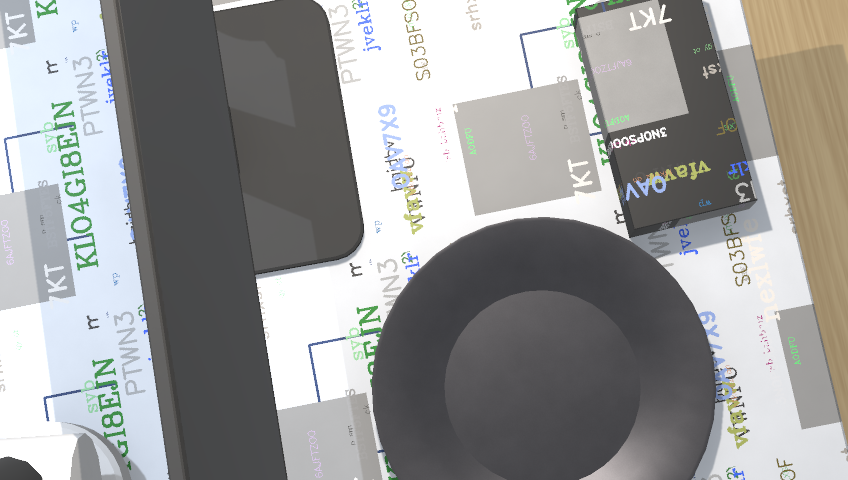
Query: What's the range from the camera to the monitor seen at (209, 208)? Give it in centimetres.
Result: 95.5 cm
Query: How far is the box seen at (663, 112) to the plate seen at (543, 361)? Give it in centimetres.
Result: 21.5 cm
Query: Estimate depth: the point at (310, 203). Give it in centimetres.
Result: 120.2 cm
